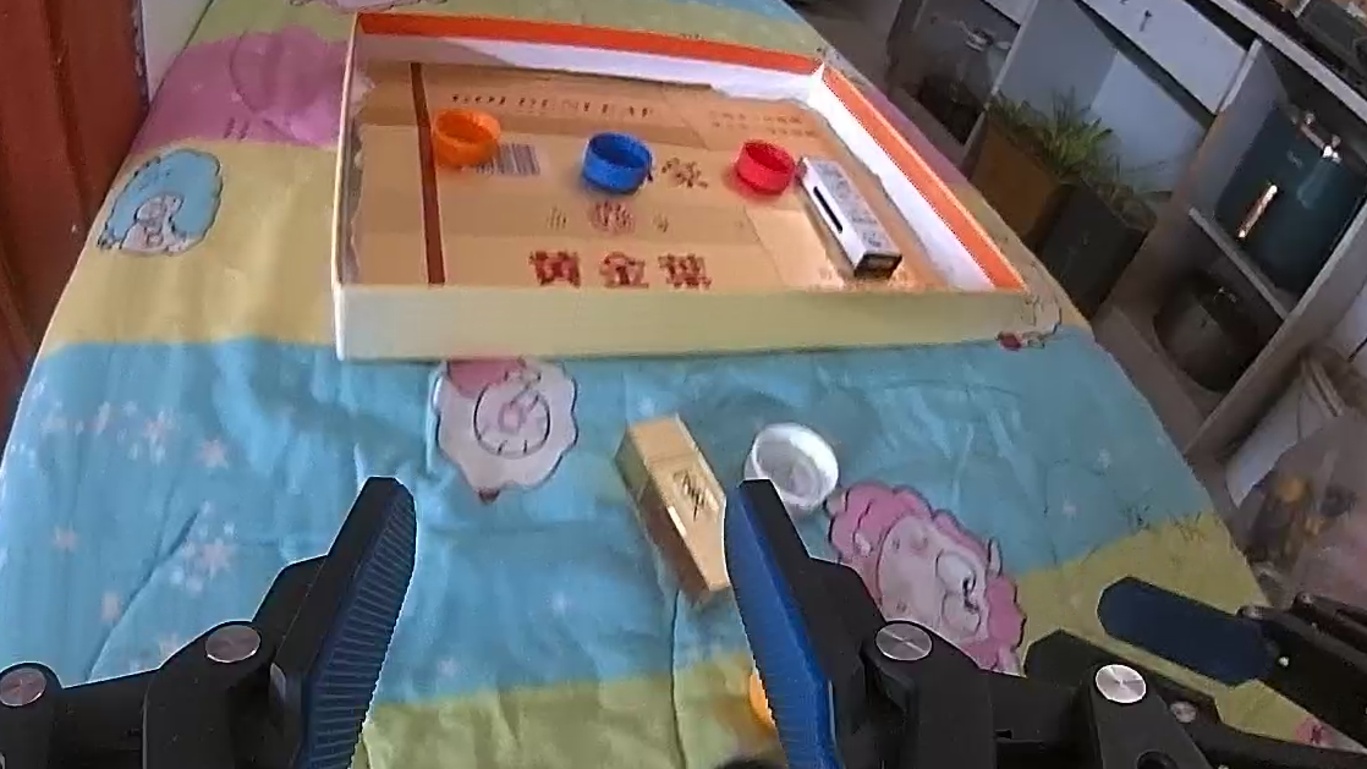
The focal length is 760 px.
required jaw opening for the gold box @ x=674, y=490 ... 2.6cm.
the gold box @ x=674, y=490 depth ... 21.6cm.
